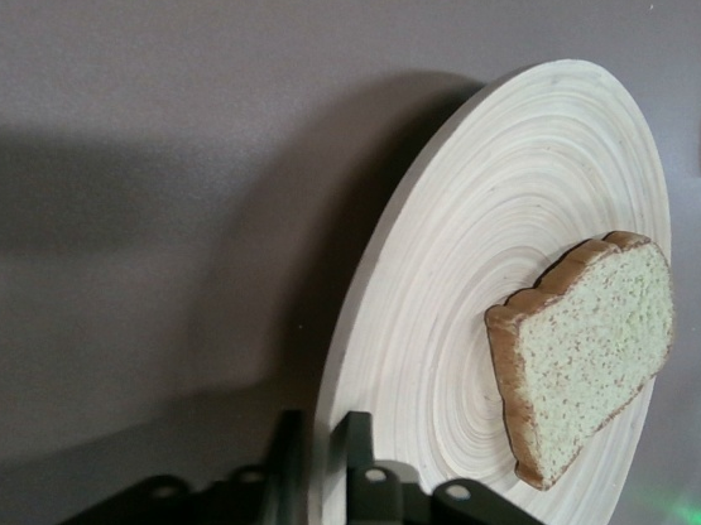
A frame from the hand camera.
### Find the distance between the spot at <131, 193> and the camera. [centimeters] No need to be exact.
~14 centimeters

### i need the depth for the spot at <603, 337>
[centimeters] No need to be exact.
~28 centimeters

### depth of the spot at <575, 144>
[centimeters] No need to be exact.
~25 centimeters

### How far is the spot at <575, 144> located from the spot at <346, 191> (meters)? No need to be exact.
~0.13 meters

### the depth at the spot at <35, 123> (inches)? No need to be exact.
~5 inches

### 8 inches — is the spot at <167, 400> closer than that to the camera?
yes

